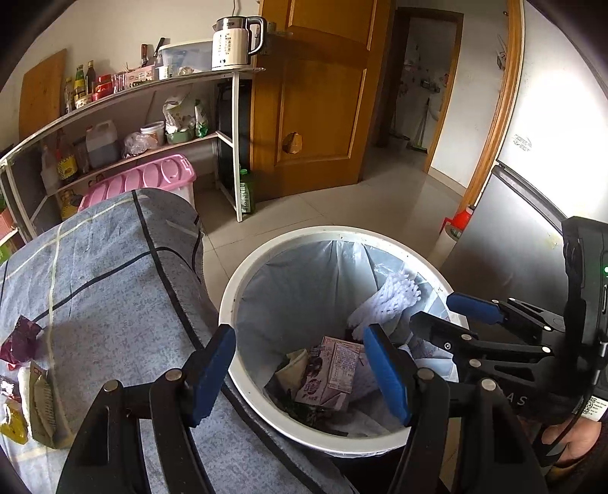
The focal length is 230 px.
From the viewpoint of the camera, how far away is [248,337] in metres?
0.207

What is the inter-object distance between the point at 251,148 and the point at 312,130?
35.0 centimetres

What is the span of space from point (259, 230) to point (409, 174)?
1656 millimetres

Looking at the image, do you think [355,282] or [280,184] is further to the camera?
[280,184]

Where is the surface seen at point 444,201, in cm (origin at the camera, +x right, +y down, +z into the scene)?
(121.0, -54.9, 166.5)

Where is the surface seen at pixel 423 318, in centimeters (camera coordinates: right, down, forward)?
(8.5, 3.7, 14.5)

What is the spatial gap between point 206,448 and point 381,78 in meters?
1.658

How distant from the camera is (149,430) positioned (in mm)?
107

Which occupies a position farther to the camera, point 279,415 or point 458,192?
point 458,192

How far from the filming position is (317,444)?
11.9 centimetres

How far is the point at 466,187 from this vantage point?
1.787 metres

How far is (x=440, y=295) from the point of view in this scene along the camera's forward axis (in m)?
0.231

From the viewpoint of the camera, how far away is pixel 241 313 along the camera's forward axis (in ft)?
0.665

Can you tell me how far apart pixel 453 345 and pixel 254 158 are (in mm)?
1166

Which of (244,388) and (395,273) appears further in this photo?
(395,273)

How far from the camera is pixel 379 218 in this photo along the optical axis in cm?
128.5

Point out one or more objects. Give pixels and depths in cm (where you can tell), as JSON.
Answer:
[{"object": "maroon wrapper", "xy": [21, 338]}, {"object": "green bottle", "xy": [246, 192], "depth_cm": 106.2}, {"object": "cloth-covered table", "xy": [114, 273], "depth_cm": 19.6}, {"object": "white shelf rack", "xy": [235, 144], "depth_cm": 83.6}, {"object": "pink-lidded box", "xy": [152, 178], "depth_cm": 76.4}, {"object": "wooden door", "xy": [315, 95], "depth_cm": 95.6}]

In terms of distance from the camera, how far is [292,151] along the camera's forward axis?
1140mm
